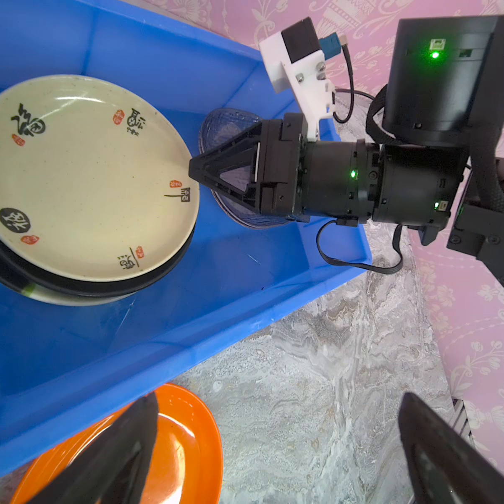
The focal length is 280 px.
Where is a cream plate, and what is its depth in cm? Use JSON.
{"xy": [86, 195], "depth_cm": 22.1}
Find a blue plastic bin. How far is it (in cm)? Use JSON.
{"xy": [25, 368], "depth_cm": 19.5}
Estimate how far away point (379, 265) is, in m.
0.56
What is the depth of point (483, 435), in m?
0.68
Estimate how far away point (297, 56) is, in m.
0.22
